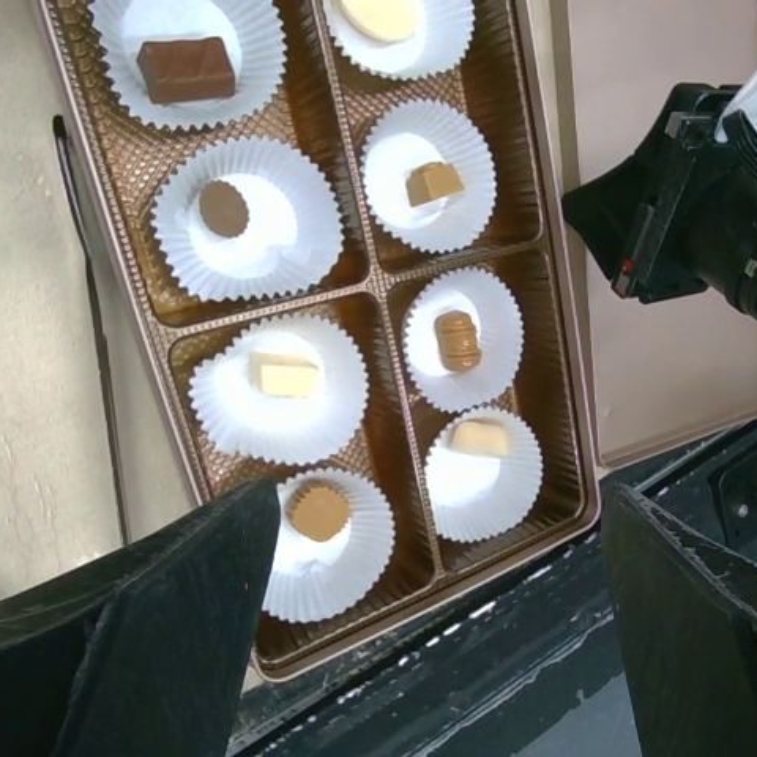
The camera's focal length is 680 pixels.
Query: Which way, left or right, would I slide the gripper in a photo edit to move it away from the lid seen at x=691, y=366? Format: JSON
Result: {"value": "left"}
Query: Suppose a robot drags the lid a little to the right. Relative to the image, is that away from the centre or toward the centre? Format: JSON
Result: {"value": "away from the centre"}
